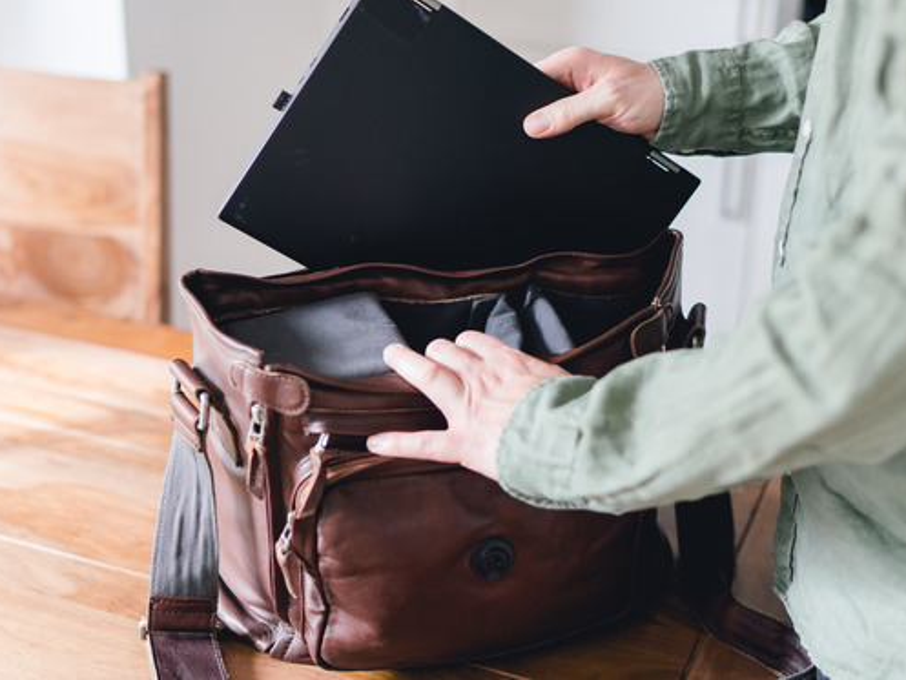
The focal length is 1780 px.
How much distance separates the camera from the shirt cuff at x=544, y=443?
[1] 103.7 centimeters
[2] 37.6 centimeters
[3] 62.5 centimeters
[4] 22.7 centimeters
[1]
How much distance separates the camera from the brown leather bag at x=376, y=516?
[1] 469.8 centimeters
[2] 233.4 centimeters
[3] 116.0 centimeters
[3]
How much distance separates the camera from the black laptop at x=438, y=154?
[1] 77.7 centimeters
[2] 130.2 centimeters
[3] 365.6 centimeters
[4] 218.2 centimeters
[2]
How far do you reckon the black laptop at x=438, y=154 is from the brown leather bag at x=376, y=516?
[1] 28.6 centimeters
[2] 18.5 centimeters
[1]
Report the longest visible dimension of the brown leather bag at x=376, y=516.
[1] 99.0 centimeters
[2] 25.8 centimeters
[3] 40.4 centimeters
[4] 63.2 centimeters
[3]
